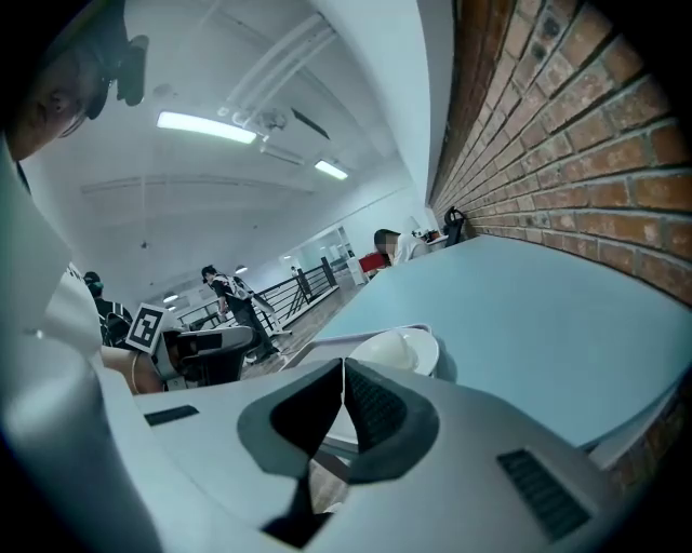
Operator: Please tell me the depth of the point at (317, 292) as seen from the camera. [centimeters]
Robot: 515
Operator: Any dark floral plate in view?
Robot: No
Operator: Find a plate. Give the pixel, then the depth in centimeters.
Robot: (423, 350), 24 cm
